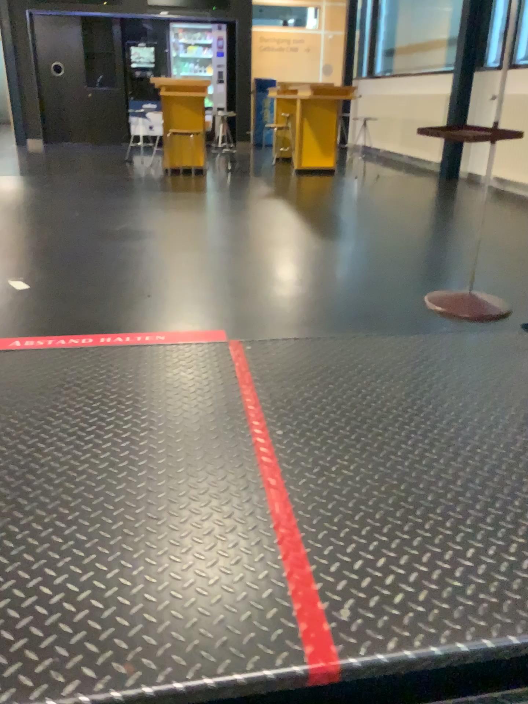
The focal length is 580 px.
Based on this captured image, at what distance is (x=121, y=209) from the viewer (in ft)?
13.9

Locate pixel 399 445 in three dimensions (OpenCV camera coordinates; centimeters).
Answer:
(34, 25, 144)

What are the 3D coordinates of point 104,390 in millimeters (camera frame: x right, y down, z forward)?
(-460, 134, 1679)

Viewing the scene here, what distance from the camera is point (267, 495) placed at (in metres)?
1.26

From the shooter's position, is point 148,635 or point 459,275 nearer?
point 148,635

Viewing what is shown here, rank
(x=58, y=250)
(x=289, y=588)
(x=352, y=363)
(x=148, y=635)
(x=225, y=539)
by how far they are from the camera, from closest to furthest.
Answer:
(x=148, y=635)
(x=289, y=588)
(x=225, y=539)
(x=352, y=363)
(x=58, y=250)

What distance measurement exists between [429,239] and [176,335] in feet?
6.78

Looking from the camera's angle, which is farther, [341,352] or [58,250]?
[58,250]

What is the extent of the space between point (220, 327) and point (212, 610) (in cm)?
128

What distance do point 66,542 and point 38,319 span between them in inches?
51.1

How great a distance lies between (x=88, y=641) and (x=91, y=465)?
1.60 ft

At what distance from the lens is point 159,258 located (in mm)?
3020

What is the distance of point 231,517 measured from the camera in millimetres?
1188

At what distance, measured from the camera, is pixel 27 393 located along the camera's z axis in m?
1.65

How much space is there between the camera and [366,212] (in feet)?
14.0

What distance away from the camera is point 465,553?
110 centimetres

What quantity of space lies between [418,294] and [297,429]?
50.6 inches

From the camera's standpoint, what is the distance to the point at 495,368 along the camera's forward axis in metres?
1.87

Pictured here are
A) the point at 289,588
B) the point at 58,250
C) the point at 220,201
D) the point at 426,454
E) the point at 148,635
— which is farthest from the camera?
the point at 220,201

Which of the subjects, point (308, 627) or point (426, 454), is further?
point (426, 454)

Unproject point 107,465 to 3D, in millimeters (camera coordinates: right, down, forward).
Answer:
(-362, 280, 1343)

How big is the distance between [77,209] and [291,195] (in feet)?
5.68

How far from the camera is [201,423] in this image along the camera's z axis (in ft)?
4.99
